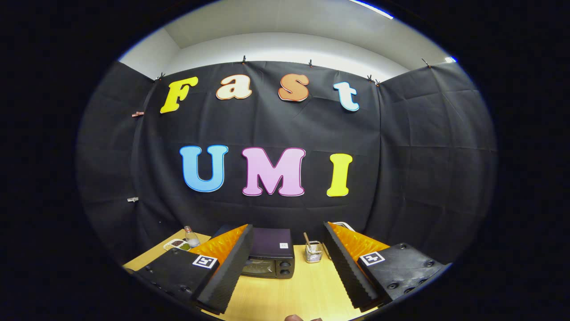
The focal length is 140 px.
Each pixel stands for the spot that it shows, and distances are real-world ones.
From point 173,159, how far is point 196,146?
21.4cm

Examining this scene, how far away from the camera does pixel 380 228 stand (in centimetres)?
77.2

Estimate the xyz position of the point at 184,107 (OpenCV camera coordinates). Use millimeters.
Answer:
(-723, -441, 716)

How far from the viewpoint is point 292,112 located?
79.0 cm

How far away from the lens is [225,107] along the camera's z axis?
75.1 cm

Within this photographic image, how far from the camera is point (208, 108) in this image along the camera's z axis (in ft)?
2.420

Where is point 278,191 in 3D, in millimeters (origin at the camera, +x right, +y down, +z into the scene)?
(-56, 179, 781)

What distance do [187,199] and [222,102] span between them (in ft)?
2.446

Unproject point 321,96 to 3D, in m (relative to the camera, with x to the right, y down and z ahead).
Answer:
(0.204, -0.487, 0.805)

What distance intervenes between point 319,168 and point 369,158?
1.212ft

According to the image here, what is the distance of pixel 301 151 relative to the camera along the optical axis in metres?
0.792

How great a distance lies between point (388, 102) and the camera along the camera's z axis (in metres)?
0.776

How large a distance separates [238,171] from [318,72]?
934 millimetres

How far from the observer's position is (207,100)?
0.734m

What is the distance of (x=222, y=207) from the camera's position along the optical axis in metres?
0.751

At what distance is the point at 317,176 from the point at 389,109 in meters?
0.781

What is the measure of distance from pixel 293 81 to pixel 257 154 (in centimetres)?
58.6

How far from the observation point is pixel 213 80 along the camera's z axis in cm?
73.0
